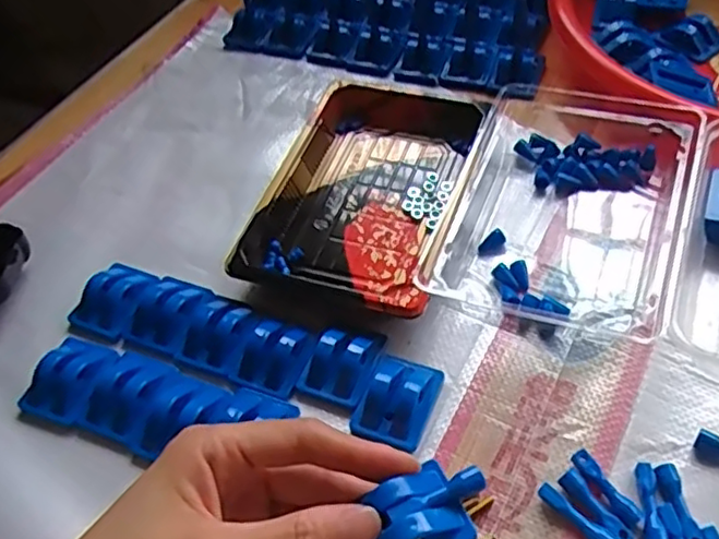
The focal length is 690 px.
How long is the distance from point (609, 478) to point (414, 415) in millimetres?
91

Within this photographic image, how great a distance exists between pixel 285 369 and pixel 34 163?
26.5 centimetres

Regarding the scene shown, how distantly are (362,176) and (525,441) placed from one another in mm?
199

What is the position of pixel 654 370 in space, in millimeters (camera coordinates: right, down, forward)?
(144, 49, 330)

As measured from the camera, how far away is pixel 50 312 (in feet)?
1.29

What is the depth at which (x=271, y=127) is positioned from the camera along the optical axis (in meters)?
0.49

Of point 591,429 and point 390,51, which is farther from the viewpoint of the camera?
point 390,51

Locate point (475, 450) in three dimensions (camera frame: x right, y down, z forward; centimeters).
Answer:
(5.4, 8.4, 31.8)

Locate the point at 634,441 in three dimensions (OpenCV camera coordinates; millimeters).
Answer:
(125, 78, 309)

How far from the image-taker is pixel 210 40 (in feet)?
1.85

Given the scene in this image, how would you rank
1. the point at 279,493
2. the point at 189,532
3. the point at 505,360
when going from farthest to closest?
the point at 505,360
the point at 279,493
the point at 189,532

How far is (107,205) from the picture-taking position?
44.8 cm

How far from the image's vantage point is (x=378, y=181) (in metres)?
0.43

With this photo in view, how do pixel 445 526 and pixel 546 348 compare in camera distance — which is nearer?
pixel 445 526

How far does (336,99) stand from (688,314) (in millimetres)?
250

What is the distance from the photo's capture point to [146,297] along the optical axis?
38.5cm

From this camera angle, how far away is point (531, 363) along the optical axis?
1.127 ft

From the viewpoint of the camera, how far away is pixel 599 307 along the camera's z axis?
0.36 metres

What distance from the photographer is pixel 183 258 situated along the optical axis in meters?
0.41

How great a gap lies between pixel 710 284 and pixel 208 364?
0.27m

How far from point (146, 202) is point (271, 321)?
0.14 m

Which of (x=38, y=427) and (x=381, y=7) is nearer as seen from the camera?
(x=38, y=427)

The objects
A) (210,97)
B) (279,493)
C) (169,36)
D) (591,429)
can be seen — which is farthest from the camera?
(169,36)
